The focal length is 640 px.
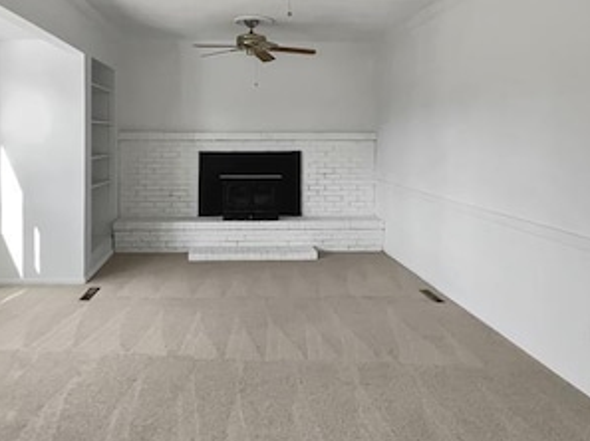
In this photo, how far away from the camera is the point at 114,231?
7.63 metres

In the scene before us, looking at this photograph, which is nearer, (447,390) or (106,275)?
(447,390)

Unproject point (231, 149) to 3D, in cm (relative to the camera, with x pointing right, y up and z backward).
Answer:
(-84, 92, -818)

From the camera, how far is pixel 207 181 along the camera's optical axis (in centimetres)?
815

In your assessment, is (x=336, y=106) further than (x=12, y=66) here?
Yes

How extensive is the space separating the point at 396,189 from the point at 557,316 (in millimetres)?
3722

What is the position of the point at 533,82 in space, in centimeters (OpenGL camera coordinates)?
(151, 88, -412)

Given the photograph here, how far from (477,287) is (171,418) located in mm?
2872

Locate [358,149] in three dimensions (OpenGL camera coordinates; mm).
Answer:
(821, 936, -8410)

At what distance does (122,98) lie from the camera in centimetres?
792

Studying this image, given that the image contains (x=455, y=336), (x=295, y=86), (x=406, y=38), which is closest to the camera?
(x=455, y=336)

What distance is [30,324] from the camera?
15.1ft

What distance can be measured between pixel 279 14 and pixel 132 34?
7.41 ft

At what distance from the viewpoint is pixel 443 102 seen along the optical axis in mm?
5785

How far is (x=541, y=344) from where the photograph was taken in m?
4.08

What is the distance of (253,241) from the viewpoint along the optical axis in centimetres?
773

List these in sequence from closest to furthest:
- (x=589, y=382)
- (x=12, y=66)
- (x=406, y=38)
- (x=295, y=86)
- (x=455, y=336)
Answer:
(x=589, y=382), (x=455, y=336), (x=12, y=66), (x=406, y=38), (x=295, y=86)

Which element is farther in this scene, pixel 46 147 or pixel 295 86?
pixel 295 86

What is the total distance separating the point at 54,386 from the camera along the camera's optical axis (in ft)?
11.4

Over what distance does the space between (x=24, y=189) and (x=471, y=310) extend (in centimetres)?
412

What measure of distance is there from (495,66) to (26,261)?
4431mm

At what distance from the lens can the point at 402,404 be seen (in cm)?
337

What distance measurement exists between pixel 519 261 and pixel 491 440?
5.44 ft
